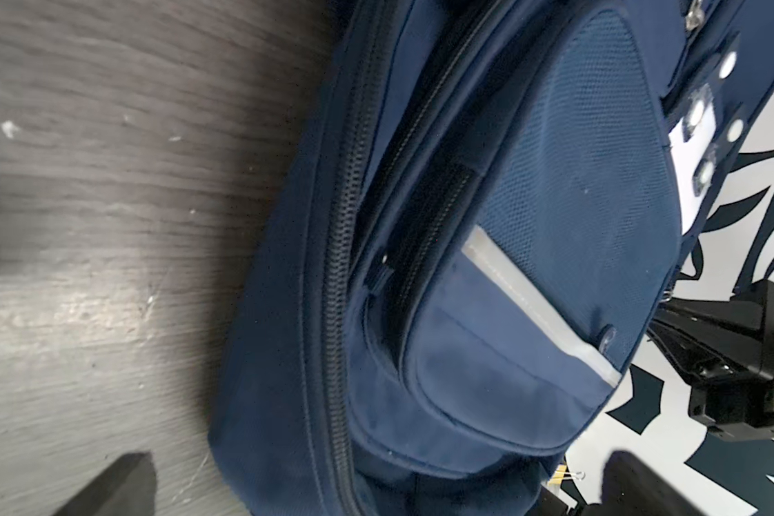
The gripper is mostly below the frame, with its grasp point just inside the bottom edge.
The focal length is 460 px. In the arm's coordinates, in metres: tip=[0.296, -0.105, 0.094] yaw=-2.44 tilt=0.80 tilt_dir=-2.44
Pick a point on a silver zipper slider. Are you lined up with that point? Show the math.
Silver zipper slider: at (697, 1)
Spot straight below the gripper: (171, 305)
Gap right in the image ≈ 0.224 m
Gap up in the image ≈ 0.078 m
Image right, in the arm's axes = (cos(yaw), sin(yaw)) = (cos(-2.44), sin(-2.44)) = (-0.764, -0.645)
Image up, in the arm's axes = (-sin(yaw), cos(yaw)) = (0.645, -0.764)
Move = gap right · image right + gap up · image up = 0.224 · (-0.764, -0.645) + 0.078 · (0.645, -0.764) = (-0.121, -0.204) m
New position = tip + move = (0.296, -0.105) + (-0.121, -0.204) = (0.175, -0.309) m
Distance to move = √((-0.121)² + (-0.204)²) = 0.237 m
Lined up (within 0.02 m)? 0.237 ≥ 0.02, so no
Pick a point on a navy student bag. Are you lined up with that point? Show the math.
Navy student bag: at (572, 18)
Spot straight below the gripper: (171, 305)
Gap right in the image ≈ 0.113 m
Gap up in the image ≈ 0.076 m
Image right, in the arm's axes = (cos(yaw), sin(yaw)) = (cos(-2.44), sin(-2.44)) = (-0.764, -0.645)
Image up, in the arm's axes = (-sin(yaw), cos(yaw)) = (0.645, -0.764)
Move = gap right · image right + gap up · image up = 0.113 · (-0.764, -0.645) + 0.076 · (0.645, -0.764) = (-0.037, -0.131) m
New position = tip + move = (0.296, -0.105) + (-0.037, -0.131) = (0.259, -0.236) m
Distance to move = √((-0.037)² + (-0.131)²) = 0.136 m
Lined up (within 0.02 m)? 0.136 ≥ 0.02, so no
